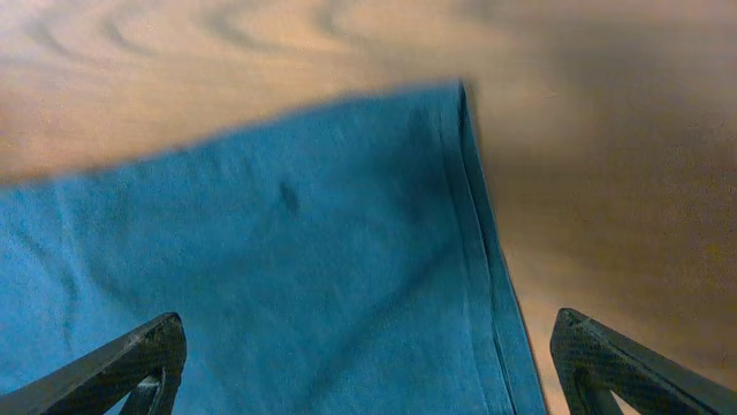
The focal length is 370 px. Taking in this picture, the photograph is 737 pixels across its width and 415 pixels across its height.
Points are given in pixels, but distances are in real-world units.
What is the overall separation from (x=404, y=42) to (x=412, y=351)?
0.636 ft

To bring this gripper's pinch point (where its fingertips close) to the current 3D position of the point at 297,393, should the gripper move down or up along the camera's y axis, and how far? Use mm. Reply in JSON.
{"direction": "down", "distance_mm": 70}

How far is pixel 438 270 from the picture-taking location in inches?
8.19

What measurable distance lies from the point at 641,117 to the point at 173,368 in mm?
245

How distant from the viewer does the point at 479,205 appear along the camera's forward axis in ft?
0.694

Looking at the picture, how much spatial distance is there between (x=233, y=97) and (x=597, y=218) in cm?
24.7

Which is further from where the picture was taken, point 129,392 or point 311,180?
point 311,180

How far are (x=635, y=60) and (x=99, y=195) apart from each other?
1.208 ft

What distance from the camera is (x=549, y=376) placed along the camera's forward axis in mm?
183

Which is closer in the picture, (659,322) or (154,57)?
(659,322)

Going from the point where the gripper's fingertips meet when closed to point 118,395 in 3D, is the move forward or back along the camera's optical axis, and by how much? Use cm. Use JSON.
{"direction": "back", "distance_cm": 2.2}

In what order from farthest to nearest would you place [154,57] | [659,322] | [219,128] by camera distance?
[154,57] > [219,128] > [659,322]

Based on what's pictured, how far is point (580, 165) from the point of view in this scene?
0.204 m

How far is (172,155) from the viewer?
0.895 feet

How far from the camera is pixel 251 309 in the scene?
0.228m

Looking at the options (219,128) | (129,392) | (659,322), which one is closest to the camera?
(129,392)

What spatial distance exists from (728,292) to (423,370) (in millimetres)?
150

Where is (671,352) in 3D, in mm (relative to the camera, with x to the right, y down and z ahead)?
(144, 69, 174)

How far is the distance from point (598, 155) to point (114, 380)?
229 millimetres

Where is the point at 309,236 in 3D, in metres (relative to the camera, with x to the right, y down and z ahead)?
(-0.034, 0.019, 0.231)

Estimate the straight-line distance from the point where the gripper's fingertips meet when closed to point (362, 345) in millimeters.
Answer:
120

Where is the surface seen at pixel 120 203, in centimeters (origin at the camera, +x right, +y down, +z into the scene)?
(-18.0, -0.2, 27.2)

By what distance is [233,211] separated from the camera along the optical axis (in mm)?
248

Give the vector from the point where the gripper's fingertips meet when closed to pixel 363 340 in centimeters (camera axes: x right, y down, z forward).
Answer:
(-0.1, 4.0, 11.3)

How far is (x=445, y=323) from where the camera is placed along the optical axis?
200mm

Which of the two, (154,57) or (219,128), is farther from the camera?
(154,57)

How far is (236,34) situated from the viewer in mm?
287
